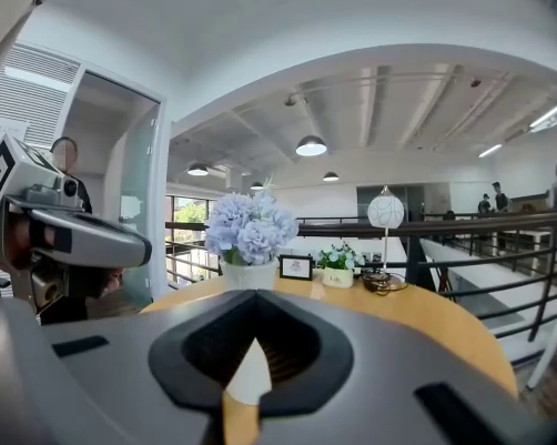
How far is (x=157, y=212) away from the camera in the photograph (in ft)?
4.427

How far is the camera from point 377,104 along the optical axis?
9.888 feet

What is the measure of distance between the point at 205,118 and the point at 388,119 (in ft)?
14.265

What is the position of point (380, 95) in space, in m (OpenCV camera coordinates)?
(2.209, -2.553, 2.726)

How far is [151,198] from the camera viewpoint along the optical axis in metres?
1.287

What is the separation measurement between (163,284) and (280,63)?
2.225 meters

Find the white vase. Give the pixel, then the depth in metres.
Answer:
(247, 273), 0.190 metres

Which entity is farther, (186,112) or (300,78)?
(186,112)

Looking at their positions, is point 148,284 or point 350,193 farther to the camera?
point 350,193

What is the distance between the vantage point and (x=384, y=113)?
328.2 centimetres

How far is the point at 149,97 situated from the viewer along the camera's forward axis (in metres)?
1.125

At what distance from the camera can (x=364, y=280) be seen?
642mm

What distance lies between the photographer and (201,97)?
1.260 meters

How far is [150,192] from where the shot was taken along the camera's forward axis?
1.281 m

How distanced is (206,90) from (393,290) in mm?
1989

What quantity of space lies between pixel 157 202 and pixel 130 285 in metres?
1.028

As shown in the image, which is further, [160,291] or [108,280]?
[160,291]

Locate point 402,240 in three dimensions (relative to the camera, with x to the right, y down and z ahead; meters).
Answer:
(2.952, 0.455, 3.620)
